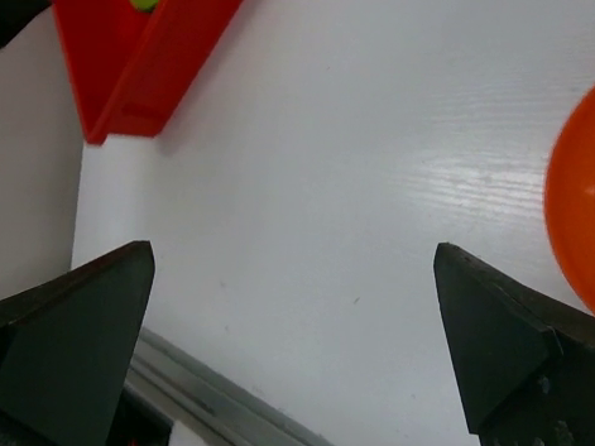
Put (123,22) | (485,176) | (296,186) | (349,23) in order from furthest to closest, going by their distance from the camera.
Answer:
(123,22) > (296,186) > (349,23) > (485,176)

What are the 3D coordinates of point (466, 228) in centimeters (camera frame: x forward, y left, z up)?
(29.6, -10.2, -0.3)

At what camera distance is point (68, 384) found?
0.103 m

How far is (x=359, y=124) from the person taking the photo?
358 mm

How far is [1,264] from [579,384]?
837 millimetres

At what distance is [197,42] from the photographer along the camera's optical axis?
0.479m

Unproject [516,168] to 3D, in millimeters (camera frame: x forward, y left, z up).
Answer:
(274, -123, 31)

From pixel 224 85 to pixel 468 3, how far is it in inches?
10.24

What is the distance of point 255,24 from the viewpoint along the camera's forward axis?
1.482 ft

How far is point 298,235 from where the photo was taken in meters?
0.402

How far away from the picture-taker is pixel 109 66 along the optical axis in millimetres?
614

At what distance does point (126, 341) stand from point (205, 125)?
1.317 ft

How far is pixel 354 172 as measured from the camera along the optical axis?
36.0 centimetres

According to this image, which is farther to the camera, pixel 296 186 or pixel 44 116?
pixel 44 116

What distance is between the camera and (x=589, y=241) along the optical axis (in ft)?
0.791

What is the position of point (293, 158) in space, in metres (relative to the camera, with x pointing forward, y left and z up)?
(0.409, 0.003, 0.054)

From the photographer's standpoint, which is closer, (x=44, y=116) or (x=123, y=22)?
(x=123, y=22)

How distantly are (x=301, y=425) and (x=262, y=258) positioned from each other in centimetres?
13.7

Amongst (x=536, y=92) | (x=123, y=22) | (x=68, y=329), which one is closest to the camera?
(x=68, y=329)

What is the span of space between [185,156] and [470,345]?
0.460m

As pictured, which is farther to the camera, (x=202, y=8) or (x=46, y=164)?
(x=46, y=164)

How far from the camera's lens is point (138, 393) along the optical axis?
0.575 metres

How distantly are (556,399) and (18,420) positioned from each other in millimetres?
87
